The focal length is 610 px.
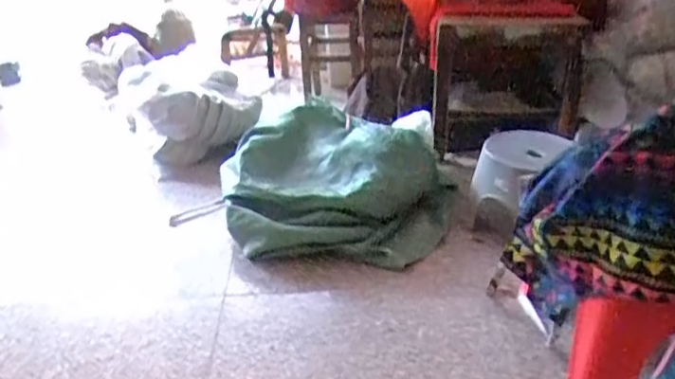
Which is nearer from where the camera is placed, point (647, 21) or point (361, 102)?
point (647, 21)

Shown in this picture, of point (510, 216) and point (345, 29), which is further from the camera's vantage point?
point (345, 29)

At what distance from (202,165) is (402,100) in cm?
80.0

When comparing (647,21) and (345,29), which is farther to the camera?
(345,29)

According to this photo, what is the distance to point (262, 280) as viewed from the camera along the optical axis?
1.499 meters

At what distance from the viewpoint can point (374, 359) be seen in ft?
3.946

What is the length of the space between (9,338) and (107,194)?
0.842 metres

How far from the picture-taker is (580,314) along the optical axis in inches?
41.13

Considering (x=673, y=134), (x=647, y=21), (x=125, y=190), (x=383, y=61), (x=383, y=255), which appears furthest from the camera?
(x=383, y=61)

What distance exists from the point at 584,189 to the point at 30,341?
1.154 m

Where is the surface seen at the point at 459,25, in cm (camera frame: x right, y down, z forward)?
(38.3, -51.7, 190.8)

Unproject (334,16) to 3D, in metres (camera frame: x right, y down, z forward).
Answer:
(-0.015, -0.777, 2.729)

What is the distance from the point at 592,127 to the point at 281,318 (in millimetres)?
1331

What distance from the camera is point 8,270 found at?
1991 millimetres

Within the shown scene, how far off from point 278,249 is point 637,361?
837 mm

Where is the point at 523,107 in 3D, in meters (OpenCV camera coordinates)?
(0.611, -0.269, 1.993)

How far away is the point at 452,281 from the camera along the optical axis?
142.1 cm

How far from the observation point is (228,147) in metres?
2.040

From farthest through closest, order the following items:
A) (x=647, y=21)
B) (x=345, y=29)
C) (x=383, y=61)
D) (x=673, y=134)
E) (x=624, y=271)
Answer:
(x=345, y=29) → (x=383, y=61) → (x=647, y=21) → (x=624, y=271) → (x=673, y=134)

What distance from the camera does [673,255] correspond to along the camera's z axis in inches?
33.12

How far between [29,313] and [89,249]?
0.562 m

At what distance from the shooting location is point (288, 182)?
5.201 feet

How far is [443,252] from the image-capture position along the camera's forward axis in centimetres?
151.2
